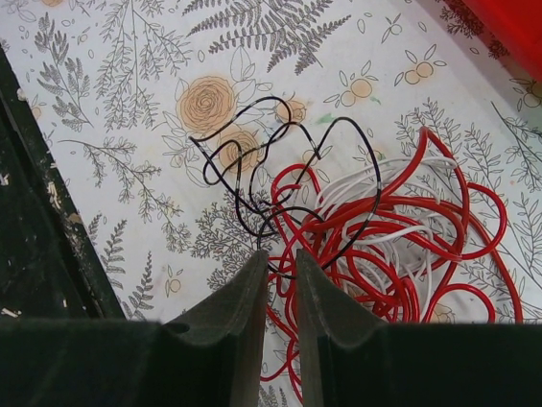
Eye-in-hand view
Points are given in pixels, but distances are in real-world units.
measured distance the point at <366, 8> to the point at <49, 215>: 25.5 cm.
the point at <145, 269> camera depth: 23.5 cm.
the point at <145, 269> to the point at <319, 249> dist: 11.1 cm.
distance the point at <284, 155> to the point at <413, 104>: 7.9 cm.
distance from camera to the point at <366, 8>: 23.0 cm.
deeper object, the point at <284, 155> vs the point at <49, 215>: The point at <49, 215>.
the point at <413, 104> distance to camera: 21.1 cm.
